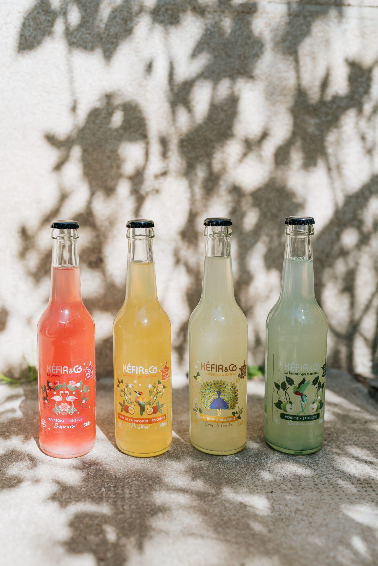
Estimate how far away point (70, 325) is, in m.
0.541
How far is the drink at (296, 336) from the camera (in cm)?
56.7
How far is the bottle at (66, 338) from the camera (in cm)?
57.2
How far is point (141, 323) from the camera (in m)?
0.540
